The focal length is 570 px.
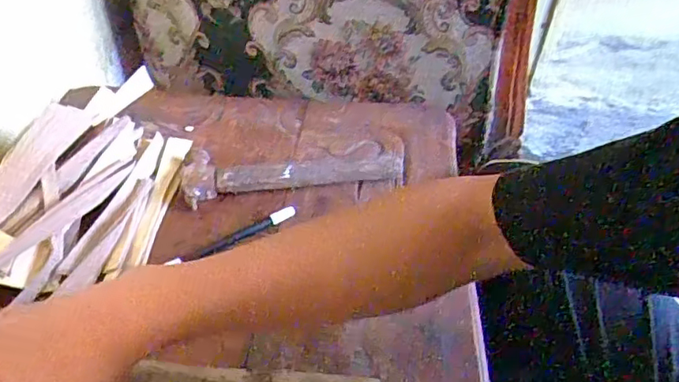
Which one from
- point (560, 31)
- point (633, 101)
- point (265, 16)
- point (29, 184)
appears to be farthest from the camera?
point (633, 101)

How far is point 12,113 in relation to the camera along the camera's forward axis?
32.87 inches

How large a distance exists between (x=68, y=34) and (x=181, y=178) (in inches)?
15.26

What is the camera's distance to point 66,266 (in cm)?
44.8

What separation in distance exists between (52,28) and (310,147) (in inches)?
17.39

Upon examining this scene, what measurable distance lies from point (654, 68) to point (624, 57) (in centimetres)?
9.6

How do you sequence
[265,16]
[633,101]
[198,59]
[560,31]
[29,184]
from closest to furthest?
[29,184] → [265,16] → [198,59] → [560,31] → [633,101]

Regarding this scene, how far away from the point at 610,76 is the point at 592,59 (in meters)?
0.09

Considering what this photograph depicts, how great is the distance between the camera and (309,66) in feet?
2.27

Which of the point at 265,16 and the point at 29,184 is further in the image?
the point at 265,16

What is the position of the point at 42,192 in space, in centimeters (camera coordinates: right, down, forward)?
(-25.5, 0.1, 48.6)

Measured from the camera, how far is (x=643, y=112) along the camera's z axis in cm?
157.6

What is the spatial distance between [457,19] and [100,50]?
498 millimetres

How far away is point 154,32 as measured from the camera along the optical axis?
0.74 metres

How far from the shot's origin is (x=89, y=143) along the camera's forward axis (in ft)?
1.73

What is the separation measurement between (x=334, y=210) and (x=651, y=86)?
1.34 meters

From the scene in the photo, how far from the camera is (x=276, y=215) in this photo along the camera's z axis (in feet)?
1.70

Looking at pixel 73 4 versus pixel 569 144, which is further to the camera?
pixel 569 144

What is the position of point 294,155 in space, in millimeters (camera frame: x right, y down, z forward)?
(-47, -36, 584)

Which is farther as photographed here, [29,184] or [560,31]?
[560,31]

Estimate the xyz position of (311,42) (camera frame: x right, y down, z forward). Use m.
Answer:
(-0.033, -0.176, 0.671)

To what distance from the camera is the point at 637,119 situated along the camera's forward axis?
157.1 centimetres

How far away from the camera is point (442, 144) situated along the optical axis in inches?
23.71
